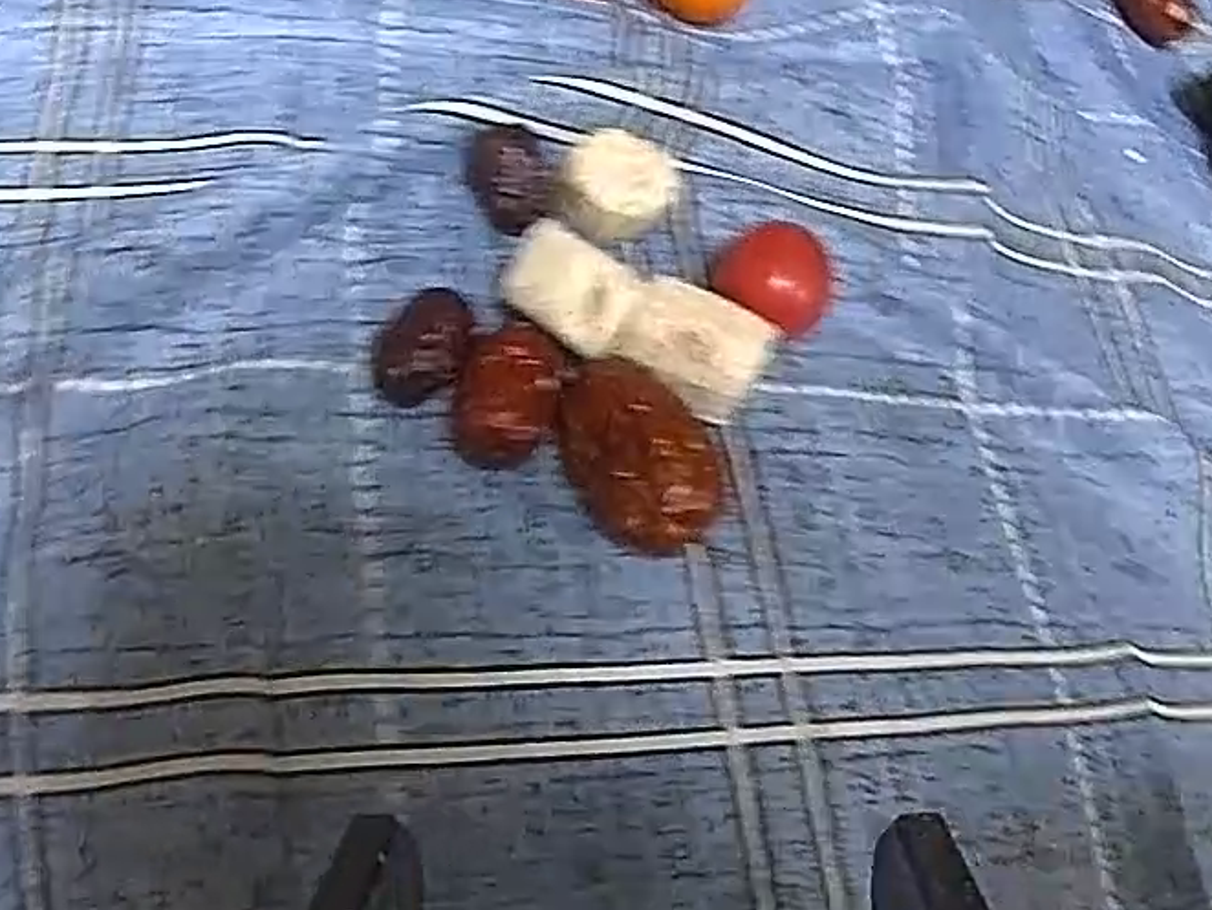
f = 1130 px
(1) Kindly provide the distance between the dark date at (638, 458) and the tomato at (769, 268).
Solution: 2.5 inches
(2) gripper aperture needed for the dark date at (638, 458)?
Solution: 1.6 inches
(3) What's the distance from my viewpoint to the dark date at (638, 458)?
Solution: 8.8 inches
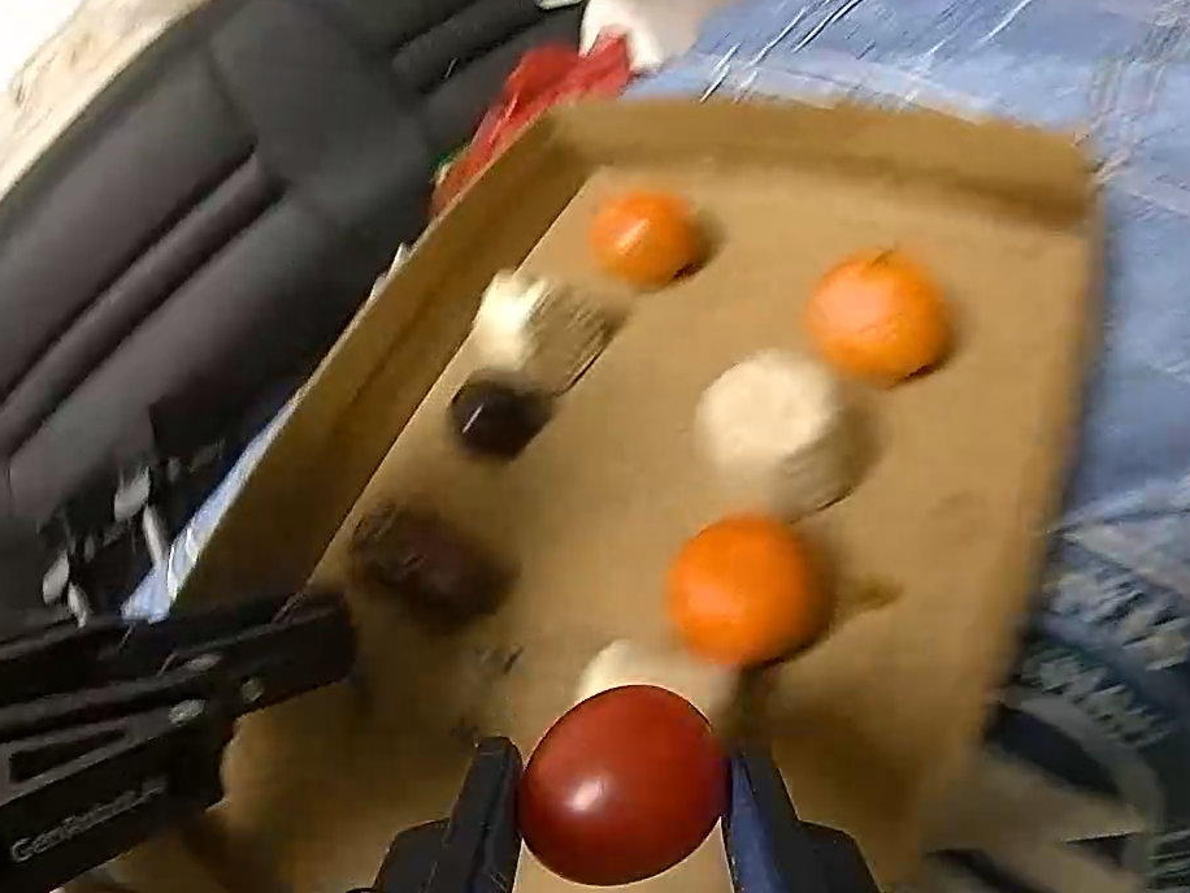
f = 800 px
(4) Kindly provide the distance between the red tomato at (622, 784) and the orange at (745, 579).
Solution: 2.9 inches
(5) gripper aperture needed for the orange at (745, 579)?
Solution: 1.3 inches
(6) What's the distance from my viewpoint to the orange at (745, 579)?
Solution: 6.6 inches
